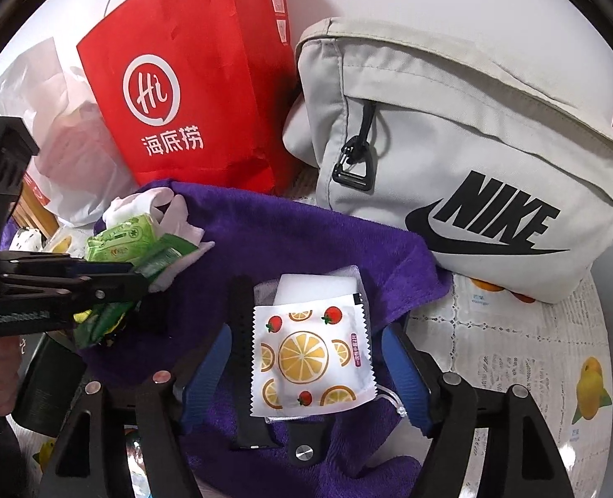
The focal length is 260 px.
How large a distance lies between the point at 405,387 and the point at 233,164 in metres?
0.240

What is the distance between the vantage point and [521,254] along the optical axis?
141 mm

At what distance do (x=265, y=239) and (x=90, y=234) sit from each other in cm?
31.8

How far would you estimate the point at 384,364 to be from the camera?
132mm

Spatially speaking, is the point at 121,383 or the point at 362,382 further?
the point at 121,383

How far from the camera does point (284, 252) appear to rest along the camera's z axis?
224mm

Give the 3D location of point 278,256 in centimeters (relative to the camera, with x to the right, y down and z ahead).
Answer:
(-2.4, 0.7, 22.2)

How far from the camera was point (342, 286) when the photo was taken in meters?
0.151

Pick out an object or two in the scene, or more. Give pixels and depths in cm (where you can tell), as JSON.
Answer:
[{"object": "white sponge block", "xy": [318, 286], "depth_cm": 15.4}, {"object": "fruit-print packet", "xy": [312, 357], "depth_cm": 12.3}, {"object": "translucent plastic bag", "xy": [73, 143]}, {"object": "black strap", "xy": [243, 351], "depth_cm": 16.8}]

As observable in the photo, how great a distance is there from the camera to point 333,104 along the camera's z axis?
0.170 metres

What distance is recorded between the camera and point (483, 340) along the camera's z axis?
0.507 feet

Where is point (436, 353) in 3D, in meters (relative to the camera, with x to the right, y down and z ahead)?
(0.093, 0.074, 0.155)

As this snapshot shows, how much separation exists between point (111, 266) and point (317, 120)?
0.648 ft

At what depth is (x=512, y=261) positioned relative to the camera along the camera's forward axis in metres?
0.149

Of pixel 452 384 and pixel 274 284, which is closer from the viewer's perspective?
pixel 452 384

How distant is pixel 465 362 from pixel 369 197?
0.143 metres

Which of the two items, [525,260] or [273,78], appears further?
[273,78]

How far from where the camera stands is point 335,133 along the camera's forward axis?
18.2 cm
